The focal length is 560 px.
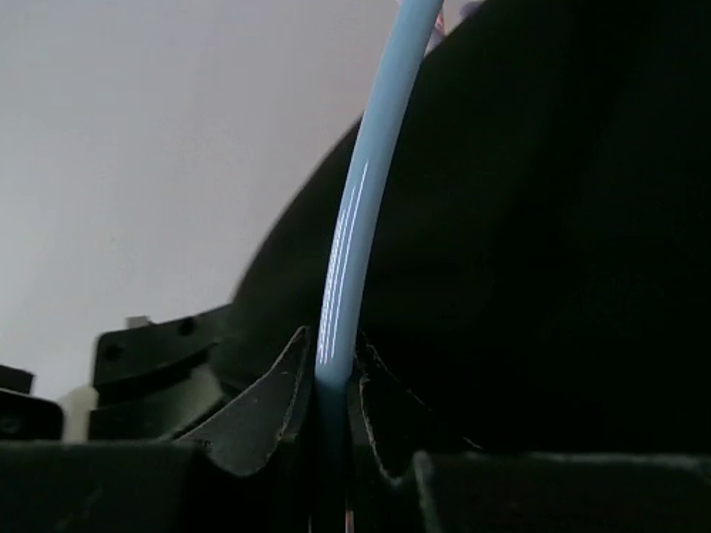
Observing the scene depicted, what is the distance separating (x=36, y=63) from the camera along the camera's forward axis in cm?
81.4

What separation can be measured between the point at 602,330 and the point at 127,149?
2.778 feet

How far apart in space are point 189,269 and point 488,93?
80.1 centimetres

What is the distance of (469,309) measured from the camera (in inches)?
5.89

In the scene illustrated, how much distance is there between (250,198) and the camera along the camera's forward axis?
0.896m

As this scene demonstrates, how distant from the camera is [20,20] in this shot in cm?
80.4

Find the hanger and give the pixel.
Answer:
[381, 152]

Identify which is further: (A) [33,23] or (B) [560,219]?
(A) [33,23]

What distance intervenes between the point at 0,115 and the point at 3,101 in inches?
0.85

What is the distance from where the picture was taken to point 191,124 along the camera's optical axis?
2.844 feet

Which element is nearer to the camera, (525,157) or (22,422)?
(525,157)

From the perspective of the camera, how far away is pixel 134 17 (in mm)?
835

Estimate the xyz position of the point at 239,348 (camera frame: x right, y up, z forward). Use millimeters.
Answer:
(-37, -26, 178)

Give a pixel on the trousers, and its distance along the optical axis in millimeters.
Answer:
[602, 195], 142 millimeters

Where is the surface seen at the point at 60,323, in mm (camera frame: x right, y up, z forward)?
(-461, -89, 858)

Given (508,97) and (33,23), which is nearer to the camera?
(508,97)

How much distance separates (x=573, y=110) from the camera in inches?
5.64

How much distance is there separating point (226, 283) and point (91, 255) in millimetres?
212

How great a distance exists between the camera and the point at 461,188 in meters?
0.151
